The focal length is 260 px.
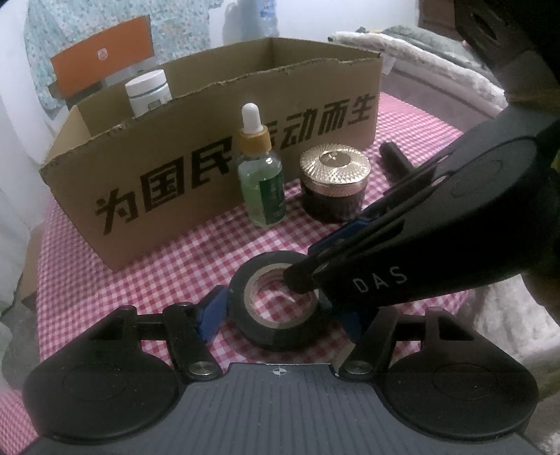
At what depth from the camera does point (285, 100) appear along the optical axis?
17.2 centimetres

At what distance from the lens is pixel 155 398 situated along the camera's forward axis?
0.05m

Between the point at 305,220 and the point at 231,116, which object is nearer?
the point at 231,116

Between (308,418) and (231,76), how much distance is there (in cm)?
38.5

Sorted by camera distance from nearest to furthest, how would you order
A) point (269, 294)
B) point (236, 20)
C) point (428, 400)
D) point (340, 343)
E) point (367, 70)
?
point (428, 400)
point (340, 343)
point (269, 294)
point (367, 70)
point (236, 20)

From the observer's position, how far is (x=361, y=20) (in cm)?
162.5

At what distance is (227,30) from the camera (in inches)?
52.18

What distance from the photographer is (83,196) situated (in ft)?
0.41

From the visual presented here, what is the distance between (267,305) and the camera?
6.11 inches

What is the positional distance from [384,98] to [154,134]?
0.38 meters

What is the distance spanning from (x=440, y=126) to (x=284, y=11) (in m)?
1.71

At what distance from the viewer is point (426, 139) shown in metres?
0.28

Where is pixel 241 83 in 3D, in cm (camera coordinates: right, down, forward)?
(-2.5, -9.2, 14.4)

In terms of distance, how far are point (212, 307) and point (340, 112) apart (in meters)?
0.19

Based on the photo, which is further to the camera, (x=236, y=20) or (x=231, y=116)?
(x=236, y=20)

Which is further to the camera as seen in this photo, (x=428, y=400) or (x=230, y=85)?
(x=230, y=85)

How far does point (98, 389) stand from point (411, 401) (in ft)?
0.24

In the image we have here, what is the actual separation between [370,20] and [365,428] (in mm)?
2590

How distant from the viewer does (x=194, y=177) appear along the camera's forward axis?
0.17 m

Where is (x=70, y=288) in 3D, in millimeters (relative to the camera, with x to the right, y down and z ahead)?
(-188, 51, 175)

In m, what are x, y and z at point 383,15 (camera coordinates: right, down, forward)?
(0.934, -1.969, 1.658)

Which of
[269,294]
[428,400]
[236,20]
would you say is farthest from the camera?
[236,20]

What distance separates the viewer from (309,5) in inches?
54.06
